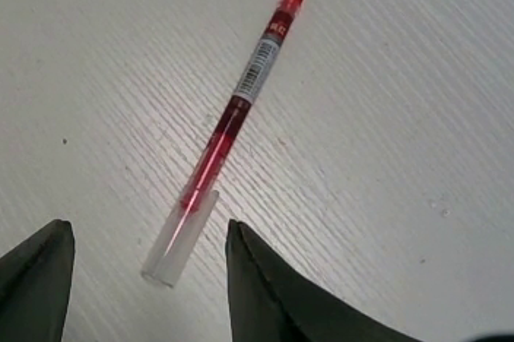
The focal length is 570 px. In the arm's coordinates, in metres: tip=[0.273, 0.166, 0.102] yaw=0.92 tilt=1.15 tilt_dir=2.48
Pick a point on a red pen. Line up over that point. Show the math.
Red pen: at (170, 252)
Going straight down, the gripper lands at: (153, 268)
Offset right in the picture ~ 0.007 m
Offset up in the picture ~ 0.007 m
Picture right, in the arm's axes = (cos(yaw), sin(yaw)) = (cos(0.92), sin(0.92)) = (0.606, 0.796)
Picture up, in the arm's axes = (-sin(yaw), cos(yaw)) = (-0.796, 0.606)
Move = offset right * picture right + offset up * picture up = 0.007 * (0.606, 0.796) + 0.007 * (-0.796, 0.606) = (-0.001, 0.010) m
Target = tip + move = (0.273, 0.166) + (-0.001, 0.010) = (0.272, 0.176) m
Length of the move = sqrt((-0.001)**2 + 0.010**2) = 0.010 m
Lined up to begin with (within 0.02 m)? 0.010 < 0.02, so yes
